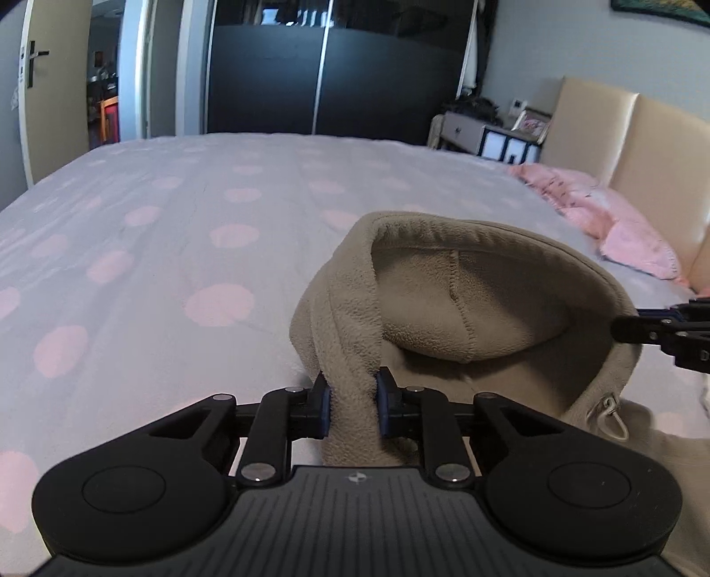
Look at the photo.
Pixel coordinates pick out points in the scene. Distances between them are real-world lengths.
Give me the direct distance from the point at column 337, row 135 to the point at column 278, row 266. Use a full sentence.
A straight line from the point at column 337, row 135 to the point at column 278, row 266 would be 1786 mm long.
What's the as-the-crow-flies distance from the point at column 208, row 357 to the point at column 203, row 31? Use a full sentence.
The distance separating the point at column 208, row 357 and the point at column 203, row 31 is roughly 2051 mm.
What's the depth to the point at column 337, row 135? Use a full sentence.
From the look of it, the point at column 337, row 135 is 1896 mm from the camera.
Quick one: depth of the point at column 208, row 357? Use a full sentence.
The z-distance from the camera to the point at column 208, row 357 is 265 mm.
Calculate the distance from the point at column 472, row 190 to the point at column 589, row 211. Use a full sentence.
Measured point to point, the point at column 472, row 190 and the point at column 589, row 211 are 371 mm apart.
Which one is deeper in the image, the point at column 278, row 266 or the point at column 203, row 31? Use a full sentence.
Out of the point at column 203, row 31 and the point at column 278, row 266, the one further from the camera is the point at column 203, row 31.
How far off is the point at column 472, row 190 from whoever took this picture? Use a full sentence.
In this image, the depth of the point at column 472, row 190 is roughly 805 mm.
